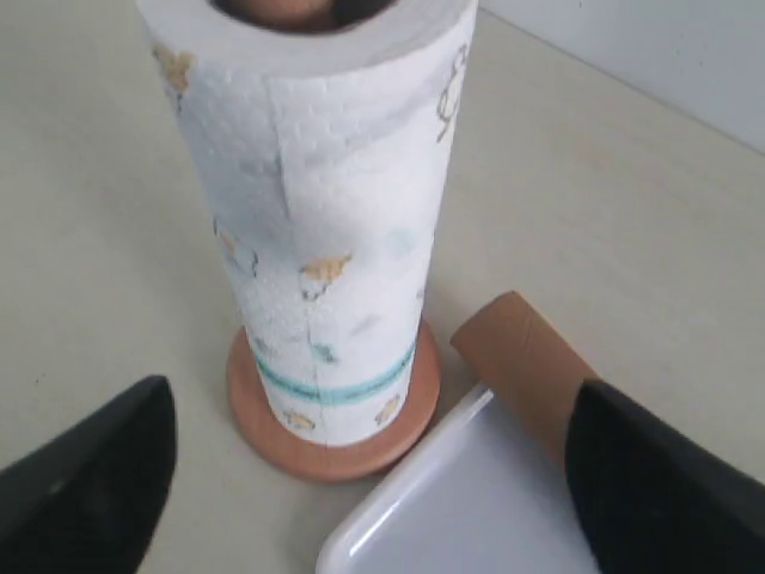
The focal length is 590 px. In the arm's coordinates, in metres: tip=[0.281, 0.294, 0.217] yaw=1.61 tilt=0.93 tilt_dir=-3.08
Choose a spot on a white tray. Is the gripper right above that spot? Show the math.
White tray: at (476, 502)
Going straight down, the gripper lands at: (380, 559)
Offset right in the image ≈ 0.053 m
Offset up in the image ≈ 0.028 m
Image right, in the arm's axes = (cos(yaw), sin(yaw)) = (cos(1.61), sin(1.61)) = (-0.039, 0.999)
Image up, in the arm's axes = (-sin(yaw), cos(yaw)) = (-0.999, -0.039)
Move = offset right × image right + offset up × image up = 0.053 × (-0.039, 0.999) + 0.028 × (-0.999, -0.039) = (-0.030, 0.052) m
Target = tip + move = (0.281, 0.294) + (-0.030, 0.052) = (0.251, 0.346) m
Distance to move = √((-0.030)² + 0.052²) = 0.060 m
Lined up (within 0.02 m)? 0.060 ≥ 0.02, so no
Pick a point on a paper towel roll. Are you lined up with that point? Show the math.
Paper towel roll: at (317, 136)
Going straight down, the gripper lands at: (380, 559)
Offset right in the image ≈ -0.013 m
Offset up in the image ≈ 0.054 m
Image right, in the arm's axes = (cos(yaw), sin(yaw)) = (cos(1.61), sin(1.61)) = (-0.039, 0.999)
Image up, in the arm's axes = (-sin(yaw), cos(yaw)) = (-0.999, -0.039)
Move = offset right × image right + offset up × image up = -0.013 × (-0.039, 0.999) + 0.054 × (-0.999, -0.039) = (-0.053, -0.015) m
Target = tip + move = (0.281, 0.294) + (-0.053, -0.015) = (0.228, 0.279) m
Distance to move = √((-0.053)² + (-0.015)²) = 0.055 m
Lined up (within 0.02 m)? 0.055 ≥ 0.02, so no
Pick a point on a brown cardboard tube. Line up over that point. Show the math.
Brown cardboard tube: at (514, 349)
Going straight down, the gripper lands at: (380, 559)
Offset right in the image ≈ 0.071 m
Offset up in the image ≈ 0.092 m
Image right, in the arm's axes = (cos(yaw), sin(yaw)) = (cos(1.61), sin(1.61)) = (-0.039, 0.999)
Image up, in the arm's axes = (-sin(yaw), cos(yaw)) = (-0.999, -0.039)
Move = offset right × image right + offset up × image up = 0.071 × (-0.039, 0.999) + 0.092 × (-0.999, -0.039) = (-0.095, 0.067) m
Target = tip + move = (0.281, 0.294) + (-0.095, 0.067) = (0.186, 0.361) m
Distance to move = √((-0.095)² + 0.067²) = 0.116 m
Lined up before moving (within 0.02 m)? 0.116 ≥ 0.02, so no
